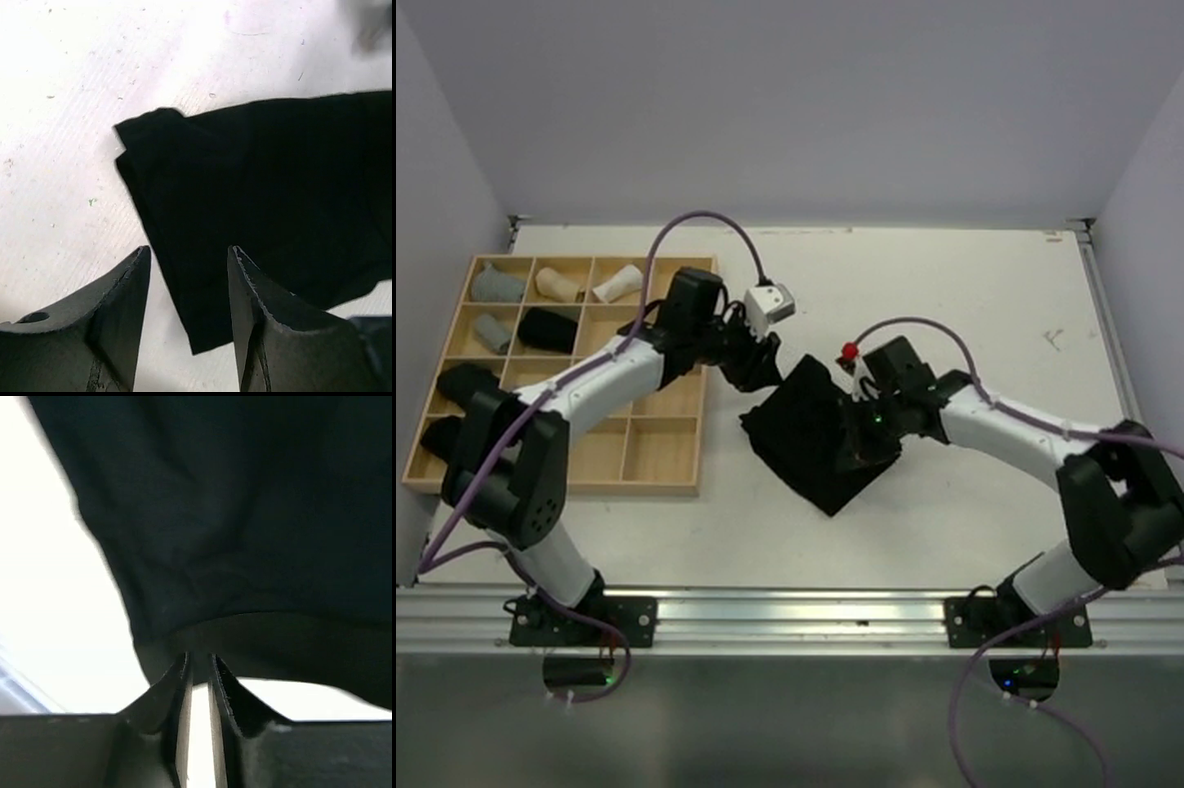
The distance between the lens and the underwear @ (284, 188) is 10.0 inches.
The left/right gap between the gripper fingers and the underwear @ (284, 188) measures 2.8 inches to the right.
